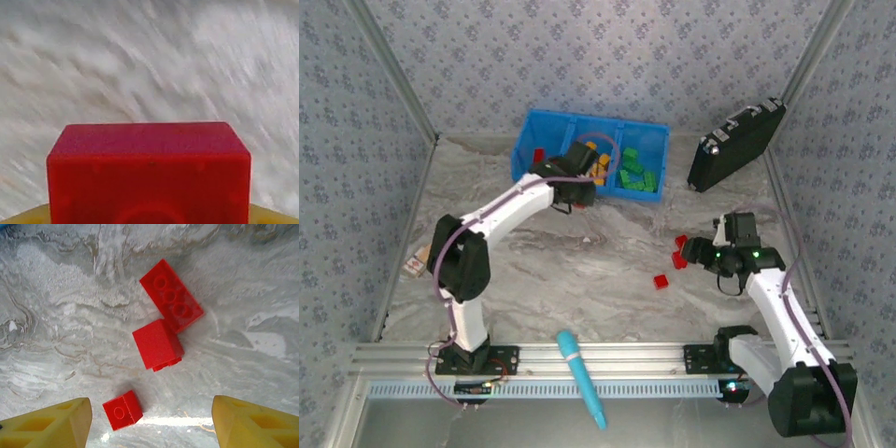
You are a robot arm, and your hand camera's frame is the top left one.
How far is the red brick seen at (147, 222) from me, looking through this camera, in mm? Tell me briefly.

The z-distance from the camera to the red brick seen at (147, 222) is 65 mm.

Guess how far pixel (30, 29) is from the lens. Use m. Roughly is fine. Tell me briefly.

From the viewpoint of this photo, pixel (30, 29) is 0.22 m away.

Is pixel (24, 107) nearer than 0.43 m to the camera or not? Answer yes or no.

yes

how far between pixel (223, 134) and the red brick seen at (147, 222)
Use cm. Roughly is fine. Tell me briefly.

Taking depth into account, pixel (223, 134) and the red brick seen at (147, 222) are 2 cm apart.

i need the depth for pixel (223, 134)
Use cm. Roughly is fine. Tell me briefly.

The distance from the camera to pixel (223, 134) is 7 cm.

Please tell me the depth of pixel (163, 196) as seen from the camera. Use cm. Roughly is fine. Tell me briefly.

Measured from the camera, pixel (163, 196) is 6 cm away.

